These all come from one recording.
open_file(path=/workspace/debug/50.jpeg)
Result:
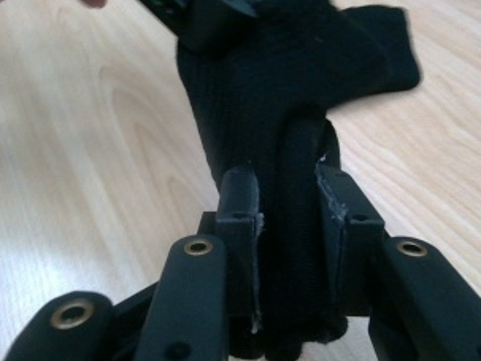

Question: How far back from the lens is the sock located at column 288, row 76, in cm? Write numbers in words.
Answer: Nine centimetres.

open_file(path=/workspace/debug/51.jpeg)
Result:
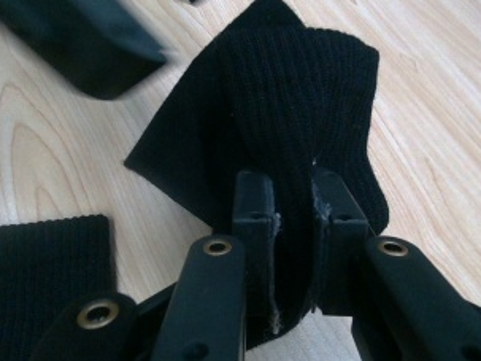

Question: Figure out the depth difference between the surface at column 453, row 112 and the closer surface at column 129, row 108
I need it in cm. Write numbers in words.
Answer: Six centimetres.

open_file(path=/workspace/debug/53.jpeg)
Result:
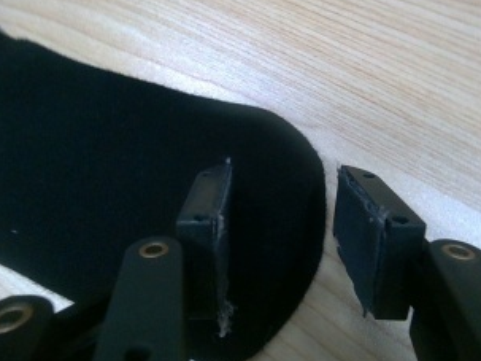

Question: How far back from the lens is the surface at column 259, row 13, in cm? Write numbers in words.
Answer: Fourteen centimetres.

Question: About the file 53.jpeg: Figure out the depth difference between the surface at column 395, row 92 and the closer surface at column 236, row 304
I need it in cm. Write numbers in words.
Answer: Four centimetres.

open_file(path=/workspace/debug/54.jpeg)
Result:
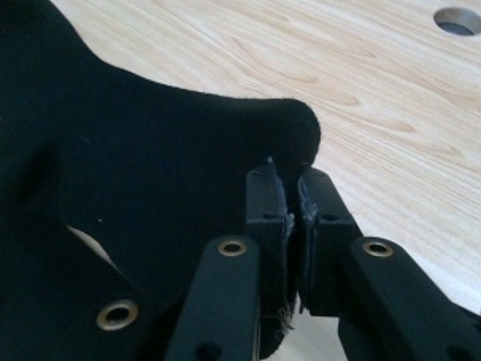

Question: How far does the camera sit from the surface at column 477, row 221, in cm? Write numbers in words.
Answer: Twenty-three centimetres.

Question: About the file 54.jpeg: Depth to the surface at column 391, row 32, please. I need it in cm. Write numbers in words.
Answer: Thirty-four centimetres.

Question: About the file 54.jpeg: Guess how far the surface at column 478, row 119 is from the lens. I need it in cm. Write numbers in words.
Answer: Twenty-seven centimetres.

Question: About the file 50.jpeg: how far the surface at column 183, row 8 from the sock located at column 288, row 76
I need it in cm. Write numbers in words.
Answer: Four centimetres.

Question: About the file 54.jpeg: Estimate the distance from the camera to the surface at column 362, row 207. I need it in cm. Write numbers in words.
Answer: Twenty-four centimetres.

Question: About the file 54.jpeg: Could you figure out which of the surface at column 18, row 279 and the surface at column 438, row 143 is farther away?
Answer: The surface at column 438, row 143.

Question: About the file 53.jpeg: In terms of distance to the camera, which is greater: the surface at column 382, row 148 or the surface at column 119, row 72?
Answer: The surface at column 119, row 72.

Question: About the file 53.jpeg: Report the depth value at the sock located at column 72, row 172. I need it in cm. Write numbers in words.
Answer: Thirteen centimetres.

